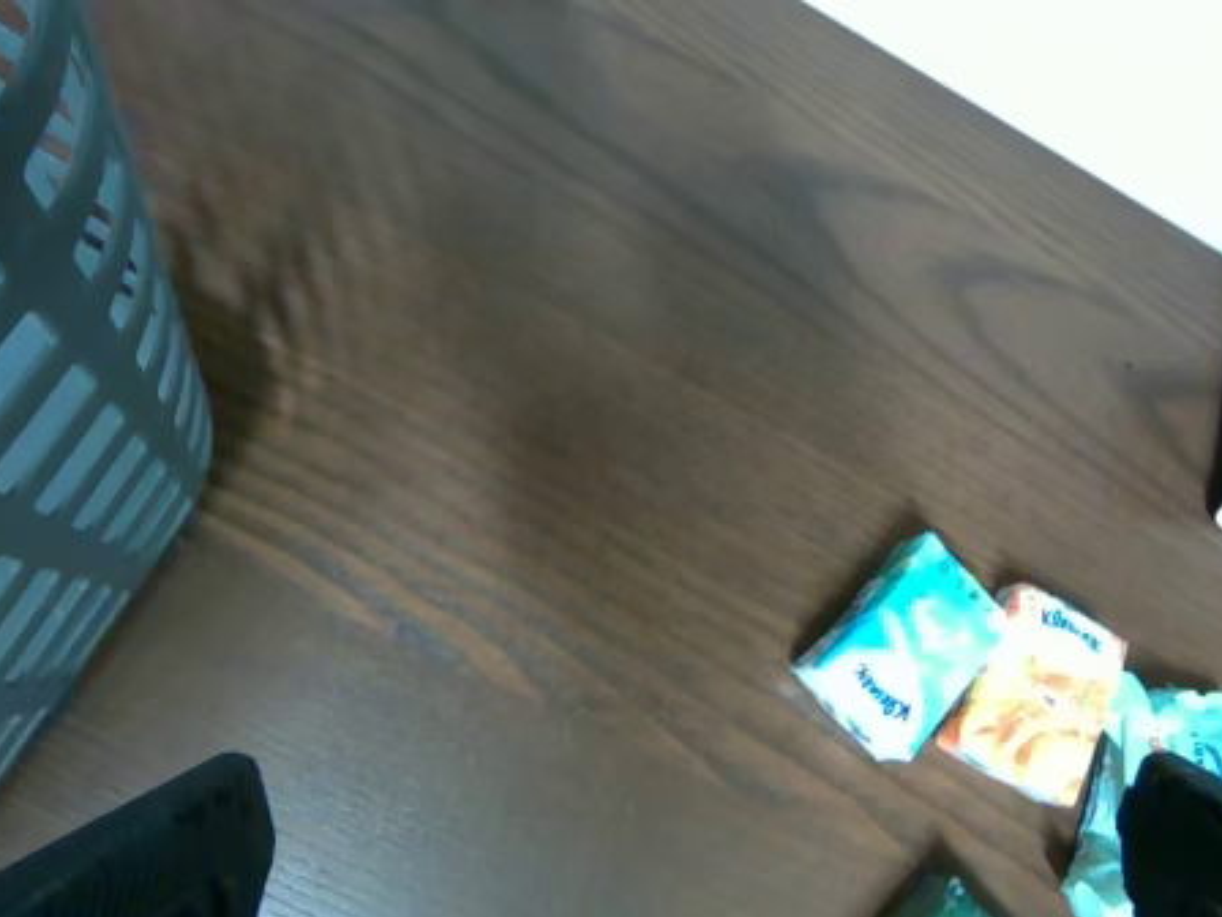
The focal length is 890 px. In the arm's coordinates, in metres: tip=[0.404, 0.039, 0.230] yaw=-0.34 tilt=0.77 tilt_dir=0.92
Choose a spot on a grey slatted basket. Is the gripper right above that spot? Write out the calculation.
Grey slatted basket: pixel (12, 432)
Going straight down, the gripper lands at: (492, 755)
Offset right in the image ≈ -0.105 m
Offset up in the image ≈ 0.060 m
Image right, in the arm's axes = (cos(yaw), sin(yaw)) = (cos(-0.34), sin(-0.34)) = (0.943, -0.333)
Image up, in the arm's axes = (-sin(yaw), cos(yaw)) = (0.333, 0.943)
Move = offset right × image right + offset up × image up = -0.105 × (0.943, -0.333) + 0.060 × (0.333, 0.943) = (-0.079, 0.092) m
Target = tip + move = (0.404, 0.039) + (-0.079, 0.092) = (0.325, 0.131) m
Distance to move = √((-0.079)² + 0.092²) = 0.121 m
Lined up (within 0.02 m)? 0.121 ≥ 0.02, so no
